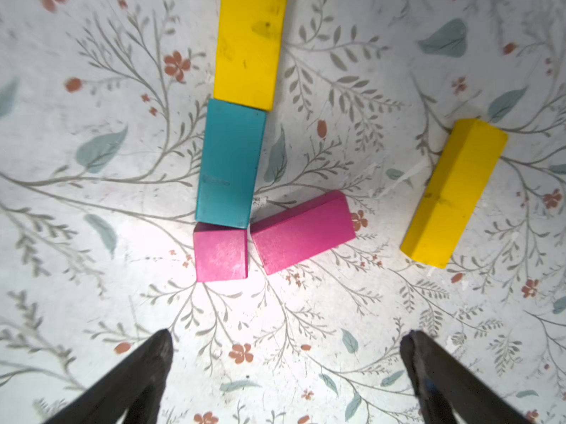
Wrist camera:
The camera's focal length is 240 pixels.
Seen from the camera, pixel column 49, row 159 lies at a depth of 12.5cm.
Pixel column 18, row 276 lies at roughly 13.8cm from the camera.
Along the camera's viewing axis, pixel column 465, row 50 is 14.0cm out.
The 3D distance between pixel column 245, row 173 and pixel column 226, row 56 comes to 5.1cm.
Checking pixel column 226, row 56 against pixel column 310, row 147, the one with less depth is pixel column 226, row 56.
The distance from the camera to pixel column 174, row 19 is 11.7cm.
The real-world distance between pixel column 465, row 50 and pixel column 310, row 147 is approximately 11.1cm.
